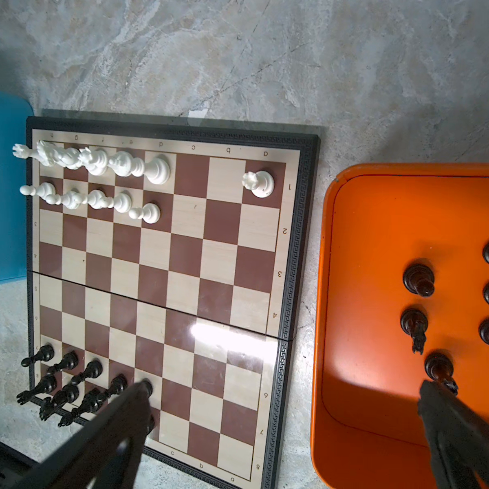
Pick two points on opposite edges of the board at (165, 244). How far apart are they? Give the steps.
Actual span ≈ 28.4 cm
Endpoints: (151, 455), (173, 127)
Span in pixels = √((173 − 151)² + (455 − 127)²) = 329 px
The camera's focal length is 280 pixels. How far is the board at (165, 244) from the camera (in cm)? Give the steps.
Distance = focal length × actual span ÷ span in pixels = 280 × 28.4 ÷ 329 = 24.2 cm
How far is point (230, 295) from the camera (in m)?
0.22
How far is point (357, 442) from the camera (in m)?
0.20
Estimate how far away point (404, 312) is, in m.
0.20
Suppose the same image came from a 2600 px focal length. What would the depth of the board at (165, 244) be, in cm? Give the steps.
Distance = focal length × actual span ÷ span in pixels = 2600 × 28.4 ÷ 329 = 224.4 cm
